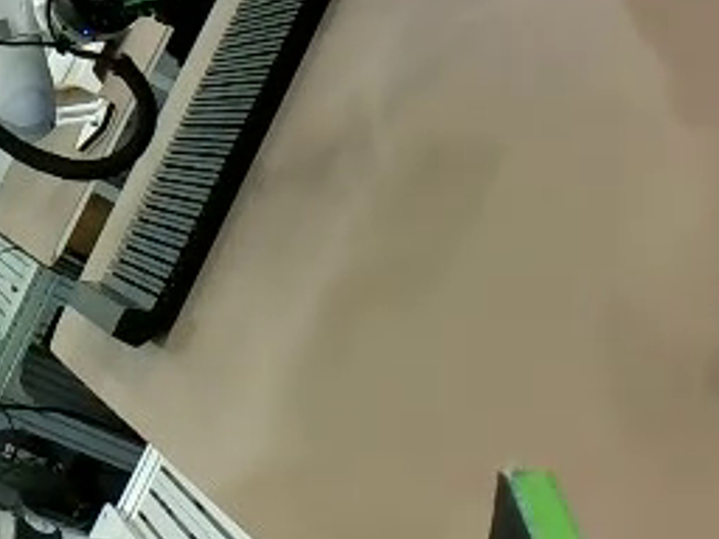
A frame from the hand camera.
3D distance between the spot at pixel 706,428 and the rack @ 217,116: 0.67m
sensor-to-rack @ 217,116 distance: 0.97m
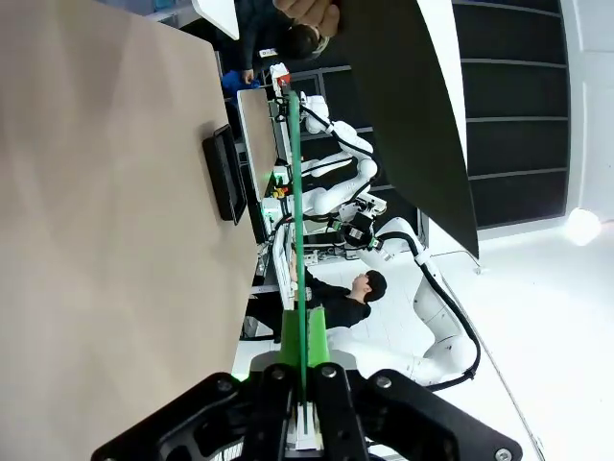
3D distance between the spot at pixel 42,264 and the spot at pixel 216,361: 0.37m
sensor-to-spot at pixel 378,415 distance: 0.10m
